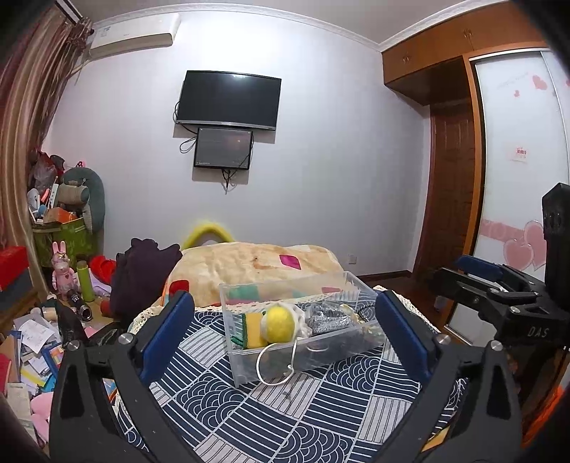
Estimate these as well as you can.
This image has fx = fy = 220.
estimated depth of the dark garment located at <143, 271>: 25 in
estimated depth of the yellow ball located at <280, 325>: 10 in
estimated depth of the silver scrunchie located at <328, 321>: 12 in
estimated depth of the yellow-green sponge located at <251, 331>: 10 in
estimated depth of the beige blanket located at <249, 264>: 32 in
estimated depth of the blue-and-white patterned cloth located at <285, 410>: 8 in
